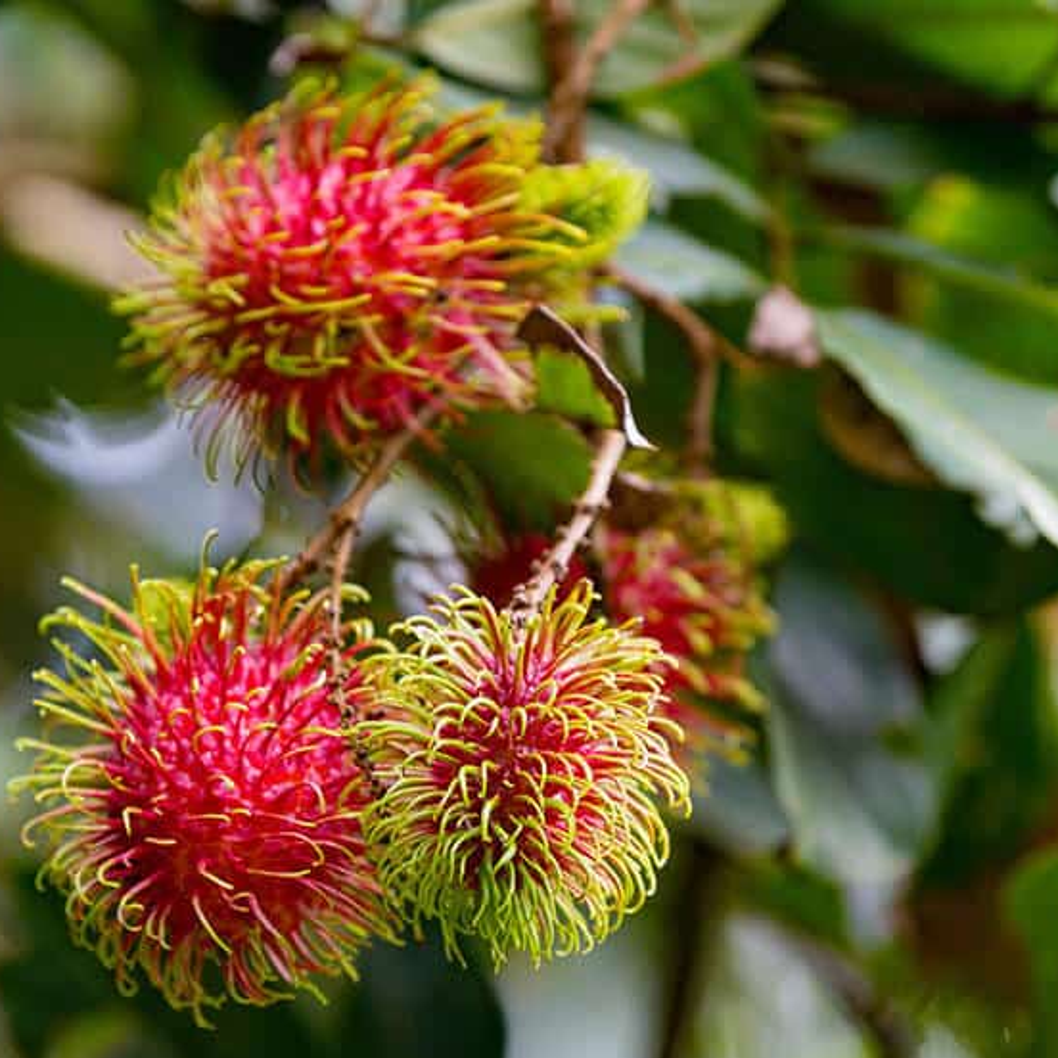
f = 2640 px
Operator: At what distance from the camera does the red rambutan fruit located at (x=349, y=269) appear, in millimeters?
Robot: 335 mm
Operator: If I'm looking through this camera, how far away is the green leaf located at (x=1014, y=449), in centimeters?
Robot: 37.3 cm
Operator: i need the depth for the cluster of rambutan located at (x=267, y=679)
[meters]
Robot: 0.322 m
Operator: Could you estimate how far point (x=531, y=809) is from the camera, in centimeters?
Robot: 30.1 cm
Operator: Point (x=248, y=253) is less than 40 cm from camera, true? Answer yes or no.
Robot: Yes
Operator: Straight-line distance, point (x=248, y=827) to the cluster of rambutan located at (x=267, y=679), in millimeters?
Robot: 21 mm
